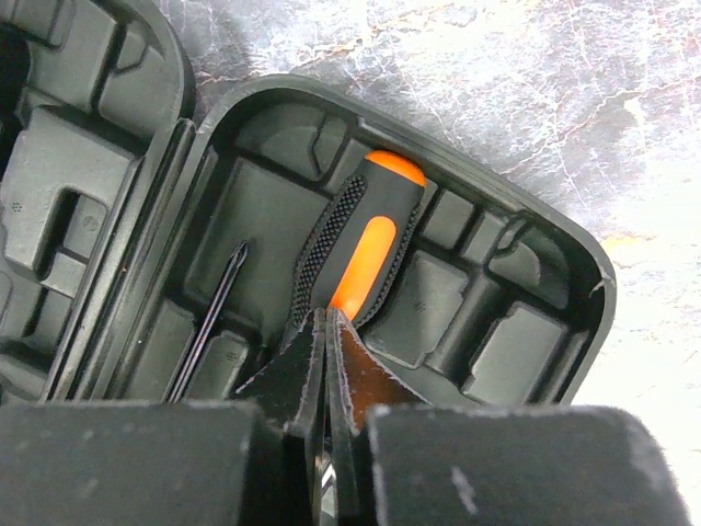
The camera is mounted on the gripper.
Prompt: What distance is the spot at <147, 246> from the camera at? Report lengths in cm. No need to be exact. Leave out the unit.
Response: 15

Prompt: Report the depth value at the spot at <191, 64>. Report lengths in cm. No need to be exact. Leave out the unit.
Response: 17

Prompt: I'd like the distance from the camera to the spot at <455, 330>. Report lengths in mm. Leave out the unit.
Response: 168

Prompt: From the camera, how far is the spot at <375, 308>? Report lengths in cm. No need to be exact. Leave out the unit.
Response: 15

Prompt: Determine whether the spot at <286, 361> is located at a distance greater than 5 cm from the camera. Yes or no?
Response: yes

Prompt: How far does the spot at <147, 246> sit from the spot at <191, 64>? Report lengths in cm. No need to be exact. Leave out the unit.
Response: 7

